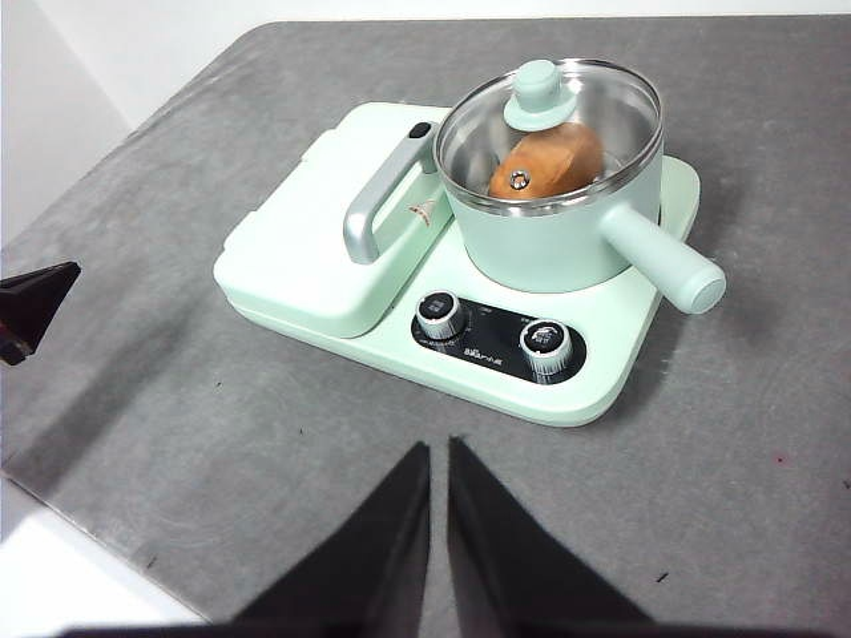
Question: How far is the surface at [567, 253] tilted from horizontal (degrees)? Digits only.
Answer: 89

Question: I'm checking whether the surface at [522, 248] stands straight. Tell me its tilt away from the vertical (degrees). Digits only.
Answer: 0

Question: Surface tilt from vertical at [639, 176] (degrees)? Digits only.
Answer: 4

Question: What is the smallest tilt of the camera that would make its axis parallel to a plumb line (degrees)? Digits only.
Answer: 42

